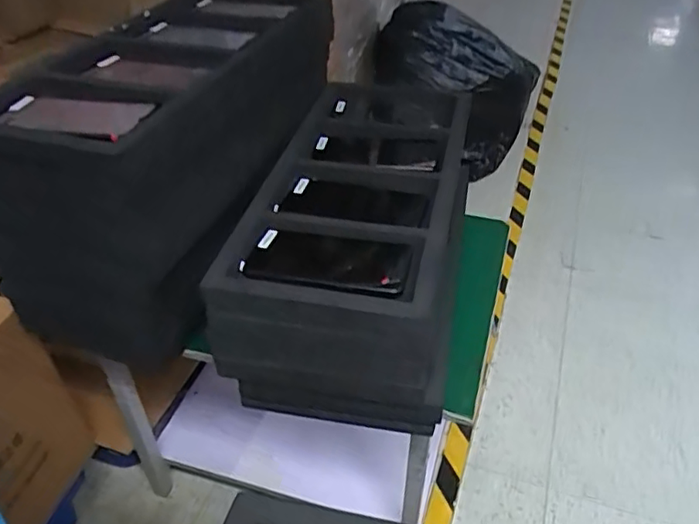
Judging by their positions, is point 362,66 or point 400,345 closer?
point 400,345

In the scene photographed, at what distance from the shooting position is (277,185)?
73.0 cm

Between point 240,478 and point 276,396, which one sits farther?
point 240,478

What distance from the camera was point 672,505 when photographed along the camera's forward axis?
1.083 metres

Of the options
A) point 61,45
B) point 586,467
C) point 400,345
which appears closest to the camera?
point 400,345

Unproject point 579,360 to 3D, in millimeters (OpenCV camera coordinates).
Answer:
(523, 224, 1359)

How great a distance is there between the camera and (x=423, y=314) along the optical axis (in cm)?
53.3

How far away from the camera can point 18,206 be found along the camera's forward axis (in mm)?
623

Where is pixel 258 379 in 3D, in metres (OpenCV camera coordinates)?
(-0.096, 0.125, 0.634)

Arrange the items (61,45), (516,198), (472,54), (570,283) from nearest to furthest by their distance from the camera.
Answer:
(61,45)
(570,283)
(516,198)
(472,54)

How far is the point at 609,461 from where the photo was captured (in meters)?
1.170

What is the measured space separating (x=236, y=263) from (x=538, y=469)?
0.869 m

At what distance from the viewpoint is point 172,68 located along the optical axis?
715 mm

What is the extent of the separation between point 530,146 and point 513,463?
125.0 centimetres

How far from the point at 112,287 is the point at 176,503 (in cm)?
65.9

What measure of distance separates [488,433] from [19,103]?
1012mm

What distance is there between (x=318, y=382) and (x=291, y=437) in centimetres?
51.7

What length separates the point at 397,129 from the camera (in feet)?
2.758

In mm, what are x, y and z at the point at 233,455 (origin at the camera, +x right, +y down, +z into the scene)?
(-211, 351, 1083)

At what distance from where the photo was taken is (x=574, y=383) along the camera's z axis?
130.4 centimetres

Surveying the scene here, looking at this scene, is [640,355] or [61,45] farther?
[640,355]

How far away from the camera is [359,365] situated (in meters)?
0.585

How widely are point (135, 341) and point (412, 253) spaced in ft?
1.071
